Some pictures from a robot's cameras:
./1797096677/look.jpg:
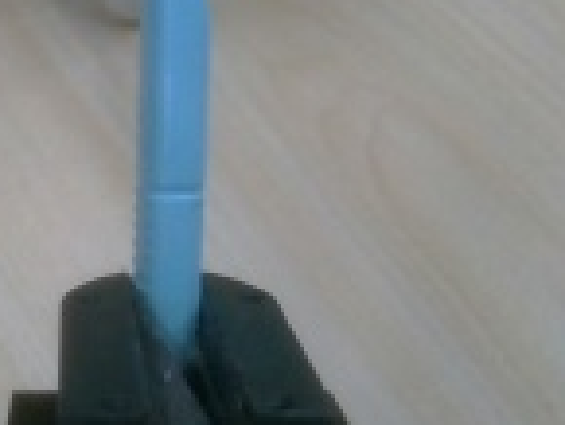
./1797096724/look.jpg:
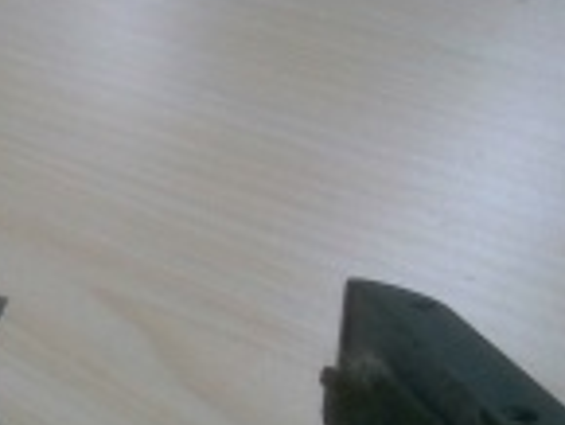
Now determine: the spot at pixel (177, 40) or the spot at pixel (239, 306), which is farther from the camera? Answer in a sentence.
Seen from the camera, of the spot at pixel (177, 40) and the spot at pixel (239, 306) the further one is the spot at pixel (177, 40).
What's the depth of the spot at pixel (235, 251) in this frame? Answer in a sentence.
Measured from the camera, the spot at pixel (235, 251) is 22.6 centimeters away.
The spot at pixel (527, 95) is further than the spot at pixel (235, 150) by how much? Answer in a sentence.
The camera's distance to the spot at pixel (527, 95) is greater than its distance to the spot at pixel (235, 150) by 6.8 centimeters.
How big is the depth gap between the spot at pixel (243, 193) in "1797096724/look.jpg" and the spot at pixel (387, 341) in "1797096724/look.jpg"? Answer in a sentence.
Compared with the spot at pixel (387, 341) in "1797096724/look.jpg", the spot at pixel (243, 193) in "1797096724/look.jpg" is farther from the lens by 16.2 centimeters.
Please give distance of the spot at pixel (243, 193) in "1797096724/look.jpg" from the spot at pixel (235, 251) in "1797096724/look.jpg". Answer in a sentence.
The direct distance between the spot at pixel (243, 193) in "1797096724/look.jpg" and the spot at pixel (235, 251) in "1797096724/look.jpg" works out to 3.0 centimeters.
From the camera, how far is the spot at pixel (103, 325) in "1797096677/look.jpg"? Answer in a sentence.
The depth of the spot at pixel (103, 325) in "1797096677/look.jpg" is 7.7 centimeters.
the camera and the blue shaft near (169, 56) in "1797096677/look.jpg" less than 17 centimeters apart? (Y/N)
Y
